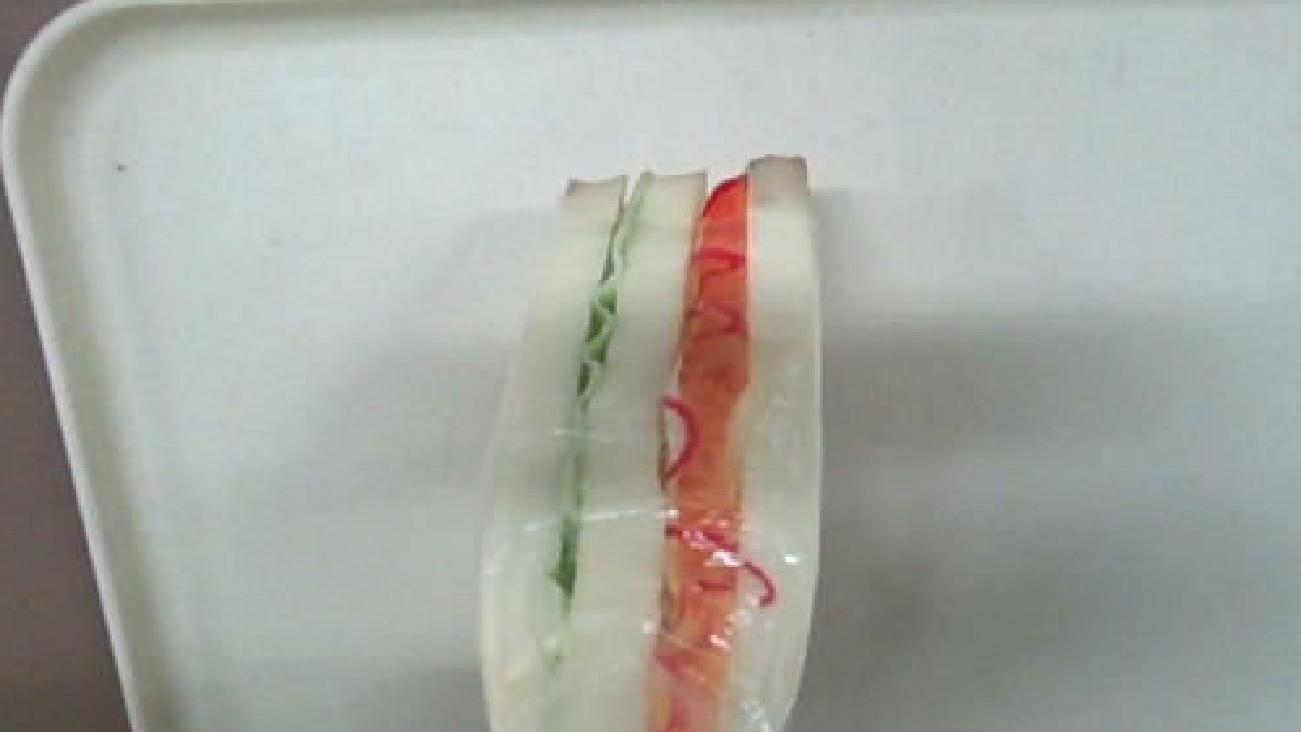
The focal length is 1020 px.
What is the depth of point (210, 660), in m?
0.25
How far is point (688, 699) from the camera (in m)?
0.14
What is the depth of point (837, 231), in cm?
22.5
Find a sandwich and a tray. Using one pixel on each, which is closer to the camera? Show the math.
Sandwich: pixel (654, 518), depth ≈ 14.9 cm
Tray: pixel (1174, 385), depth ≈ 23.9 cm
Compare the depths: 14.9 < 23.9
Closer to the camera: sandwich
